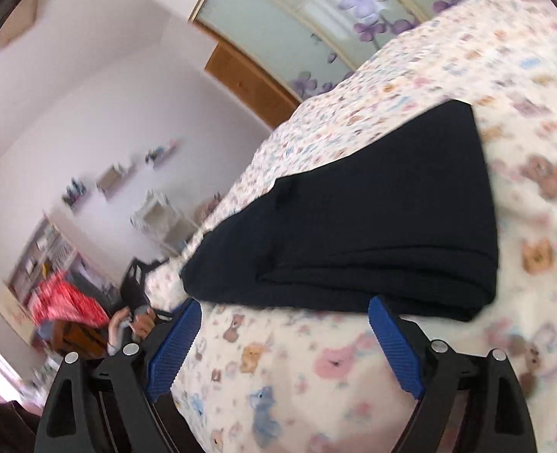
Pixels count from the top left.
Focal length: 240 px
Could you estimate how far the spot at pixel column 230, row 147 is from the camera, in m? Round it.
About 3.01m from the camera.
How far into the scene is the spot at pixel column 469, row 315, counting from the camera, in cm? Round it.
8cm from the camera.
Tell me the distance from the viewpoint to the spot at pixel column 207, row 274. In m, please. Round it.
0.43m.
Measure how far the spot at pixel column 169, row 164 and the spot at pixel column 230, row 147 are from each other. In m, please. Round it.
It comes to 0.89m.
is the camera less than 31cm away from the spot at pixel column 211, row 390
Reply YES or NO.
YES
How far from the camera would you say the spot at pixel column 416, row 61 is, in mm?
447mm from the camera.
